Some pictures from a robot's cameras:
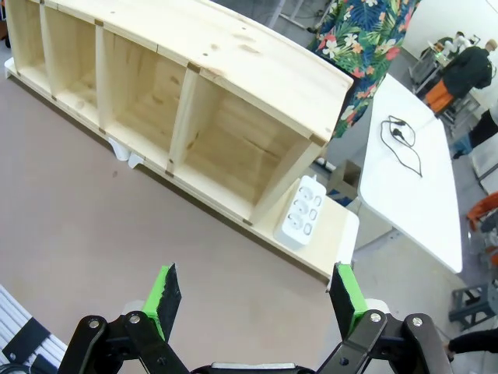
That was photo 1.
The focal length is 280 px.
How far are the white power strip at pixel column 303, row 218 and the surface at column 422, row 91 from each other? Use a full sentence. The distance of the white power strip at pixel column 303, row 218 from the surface at column 422, row 91 is about 4605 mm.
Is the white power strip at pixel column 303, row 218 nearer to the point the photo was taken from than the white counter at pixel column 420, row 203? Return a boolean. True
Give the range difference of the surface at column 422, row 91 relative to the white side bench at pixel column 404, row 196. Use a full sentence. Compared with the white side bench at pixel column 404, row 196, the surface at column 422, row 91 is farther from the lens by 2868 mm.
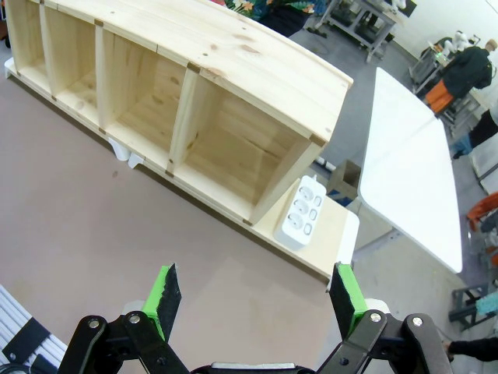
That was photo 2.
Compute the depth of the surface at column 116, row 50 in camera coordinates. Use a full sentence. The camera's distance to the surface at column 116, row 50 comes out to 424 mm.
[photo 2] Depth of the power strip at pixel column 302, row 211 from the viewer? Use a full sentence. The power strip at pixel column 302, row 211 appears at a camera distance of 607 mm.
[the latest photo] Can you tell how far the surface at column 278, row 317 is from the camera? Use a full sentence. The camera is separated from the surface at column 278, row 317 by 562 mm.
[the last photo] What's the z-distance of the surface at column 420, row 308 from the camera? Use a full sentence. The depth of the surface at column 420, row 308 is 1891 mm.
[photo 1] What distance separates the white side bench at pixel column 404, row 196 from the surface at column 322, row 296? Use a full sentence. Between the white side bench at pixel column 404, row 196 and the surface at column 322, row 296, the distance is 596 mm.
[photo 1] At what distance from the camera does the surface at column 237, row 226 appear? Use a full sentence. In camera coordinates, the surface at column 237, row 226 has a depth of 636 mm.
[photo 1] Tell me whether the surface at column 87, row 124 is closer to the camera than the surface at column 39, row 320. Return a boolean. False
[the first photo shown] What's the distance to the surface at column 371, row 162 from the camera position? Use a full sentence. The z-distance from the camera to the surface at column 371, row 162 is 992 mm.
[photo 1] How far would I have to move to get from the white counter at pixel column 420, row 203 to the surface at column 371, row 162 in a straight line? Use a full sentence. The 3D distance between the white counter at pixel column 420, row 203 and the surface at column 371, row 162 comes to 273 mm.
